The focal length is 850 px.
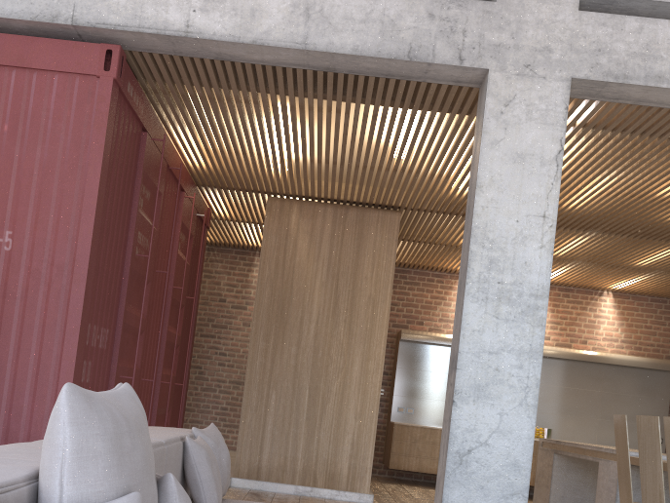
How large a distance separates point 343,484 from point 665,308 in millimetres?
6873

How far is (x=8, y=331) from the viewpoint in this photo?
215 inches

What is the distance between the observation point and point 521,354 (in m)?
5.37

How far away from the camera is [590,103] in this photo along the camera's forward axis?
609 centimetres

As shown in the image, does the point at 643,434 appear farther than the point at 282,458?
No

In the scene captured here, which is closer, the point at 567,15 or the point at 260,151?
the point at 567,15

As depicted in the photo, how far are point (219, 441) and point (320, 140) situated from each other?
4024 millimetres

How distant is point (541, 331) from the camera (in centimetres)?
540

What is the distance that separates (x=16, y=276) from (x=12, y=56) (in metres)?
1.47

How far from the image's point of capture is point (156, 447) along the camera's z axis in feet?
9.65

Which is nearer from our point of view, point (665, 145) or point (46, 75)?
point (46, 75)

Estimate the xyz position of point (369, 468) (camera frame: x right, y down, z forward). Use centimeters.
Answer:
(38, 233, 902)

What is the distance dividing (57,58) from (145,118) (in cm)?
108

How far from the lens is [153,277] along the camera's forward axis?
7.73 meters

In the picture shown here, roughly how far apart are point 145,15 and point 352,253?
4.27 meters

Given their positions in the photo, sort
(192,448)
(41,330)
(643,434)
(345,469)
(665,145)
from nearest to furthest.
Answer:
(192,448) → (41,330) → (643,434) → (665,145) → (345,469)

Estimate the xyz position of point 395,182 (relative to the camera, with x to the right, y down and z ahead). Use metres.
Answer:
(0.60, -0.67, 8.73)

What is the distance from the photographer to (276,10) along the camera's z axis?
5.74 meters

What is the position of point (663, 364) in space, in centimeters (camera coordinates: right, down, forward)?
(481, 166, 1264)

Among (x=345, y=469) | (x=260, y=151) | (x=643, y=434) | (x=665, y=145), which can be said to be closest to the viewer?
(x=643, y=434)

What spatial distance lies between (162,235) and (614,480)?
4.53 meters

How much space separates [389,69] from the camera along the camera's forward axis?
587 cm

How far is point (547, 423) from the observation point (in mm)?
12650
